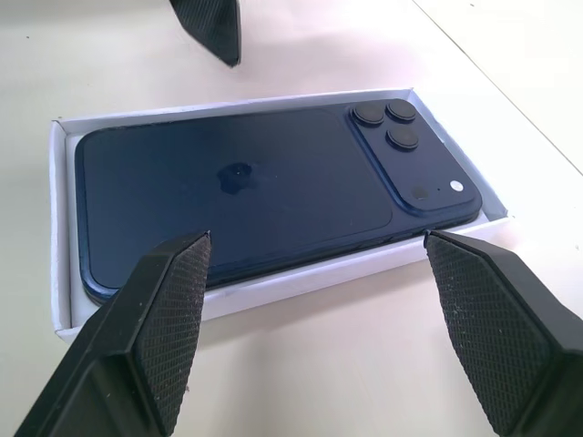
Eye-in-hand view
farther item, the surface at (341, 120) vs the shallow white box @ (60, 228): The surface at (341, 120)
closest to lens, the surface at (445, 217) or the surface at (198, 198): The surface at (198, 198)
the surface at (546, 118) to the shallow white box @ (60, 228) straight line: 29.2 centimeters
estimated depth of the surface at (396, 176): 16.2 centimeters
the surface at (546, 118) z distance from camera: 24.3 centimeters
